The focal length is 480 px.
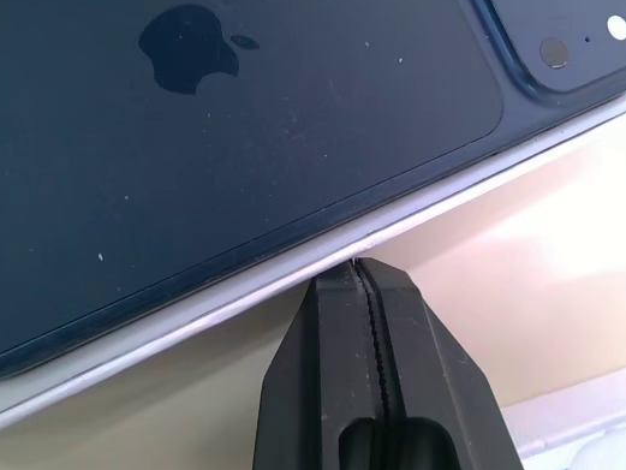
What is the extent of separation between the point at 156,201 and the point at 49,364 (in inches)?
1.24

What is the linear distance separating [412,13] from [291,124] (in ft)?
0.110

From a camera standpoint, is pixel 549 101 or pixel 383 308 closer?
pixel 383 308

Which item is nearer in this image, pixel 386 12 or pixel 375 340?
pixel 375 340

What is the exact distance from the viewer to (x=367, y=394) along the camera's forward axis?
0.060 metres

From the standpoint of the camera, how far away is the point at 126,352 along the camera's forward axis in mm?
78

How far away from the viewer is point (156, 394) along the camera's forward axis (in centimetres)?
9.7

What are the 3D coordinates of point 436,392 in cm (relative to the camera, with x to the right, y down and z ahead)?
(1.6, 2.0, 6.1)

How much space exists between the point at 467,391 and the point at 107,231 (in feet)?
0.198

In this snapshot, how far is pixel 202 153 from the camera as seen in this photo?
8.2 centimetres

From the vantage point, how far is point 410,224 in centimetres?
9.2

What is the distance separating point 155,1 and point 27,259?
0.050 m

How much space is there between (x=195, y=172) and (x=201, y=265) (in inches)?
0.62

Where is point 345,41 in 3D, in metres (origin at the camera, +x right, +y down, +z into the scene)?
(0.006, -0.037, 0.090)

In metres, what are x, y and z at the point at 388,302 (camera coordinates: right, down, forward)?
(0.012, 0.010, 0.073)

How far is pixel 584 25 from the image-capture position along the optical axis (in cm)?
9.8

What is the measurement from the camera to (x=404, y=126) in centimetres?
8.9

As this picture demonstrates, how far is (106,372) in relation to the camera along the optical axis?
7.8 cm

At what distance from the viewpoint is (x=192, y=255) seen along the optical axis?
80 mm

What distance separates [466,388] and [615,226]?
8.4cm

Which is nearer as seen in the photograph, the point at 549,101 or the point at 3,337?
the point at 3,337
